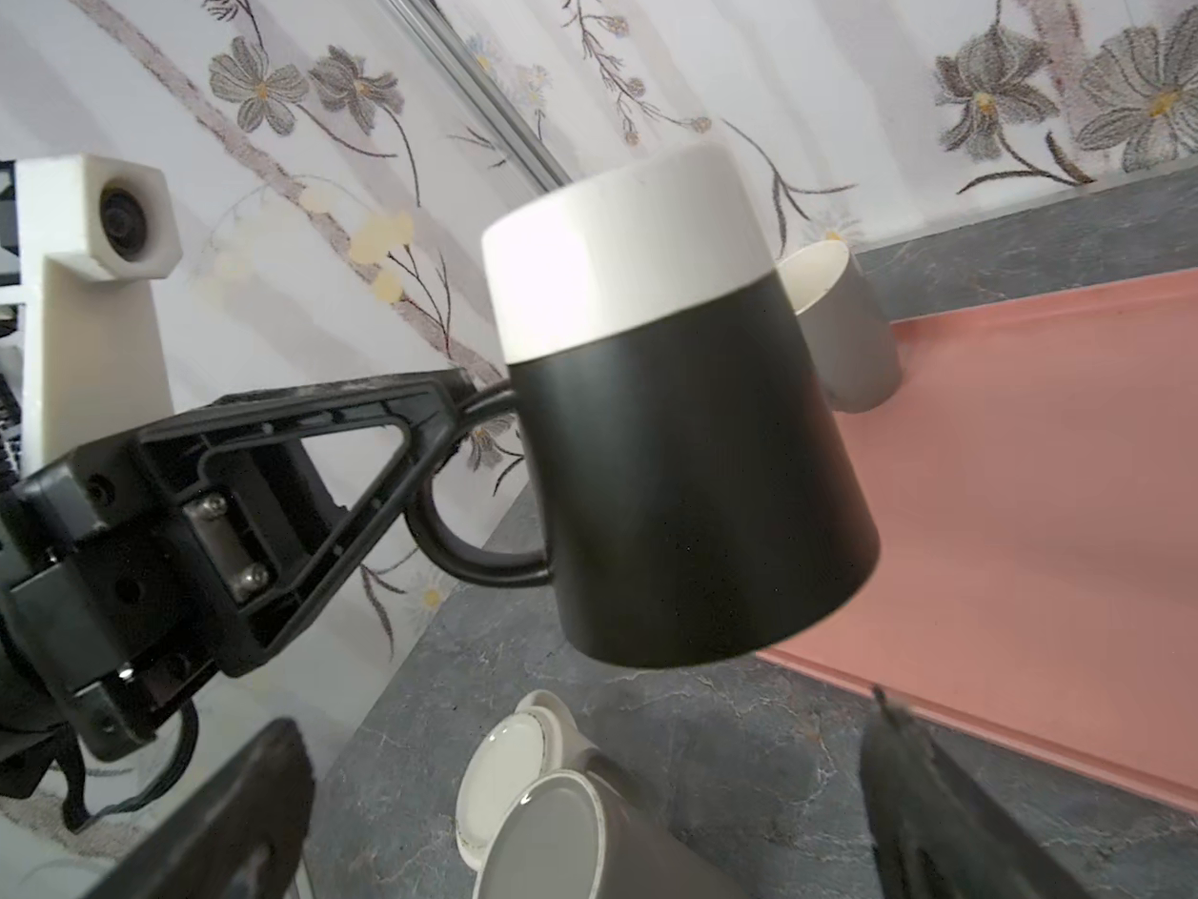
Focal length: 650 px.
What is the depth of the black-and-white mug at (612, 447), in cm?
13.4
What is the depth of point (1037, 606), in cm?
30.8
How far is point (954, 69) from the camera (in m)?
0.517
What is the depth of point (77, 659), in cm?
15.4
